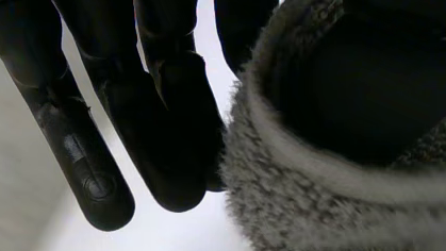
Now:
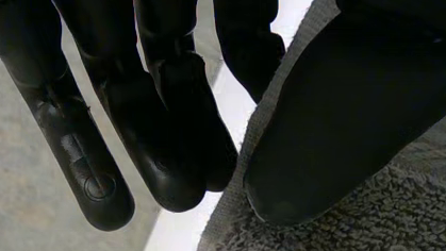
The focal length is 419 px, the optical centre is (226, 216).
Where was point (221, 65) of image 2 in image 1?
hidden
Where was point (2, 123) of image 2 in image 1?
out of view
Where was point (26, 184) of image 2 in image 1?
out of view
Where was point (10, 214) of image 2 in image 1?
out of view
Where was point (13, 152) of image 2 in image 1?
out of view
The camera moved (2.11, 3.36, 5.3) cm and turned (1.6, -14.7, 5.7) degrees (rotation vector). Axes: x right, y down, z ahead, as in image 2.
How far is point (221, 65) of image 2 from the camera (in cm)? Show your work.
In image 1: hidden, so can't triangulate
Depth by eye ≈ 60.2 cm
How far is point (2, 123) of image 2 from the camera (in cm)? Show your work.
In image 1: out of view, so can't triangulate
Depth by eye ≈ 50.8 cm
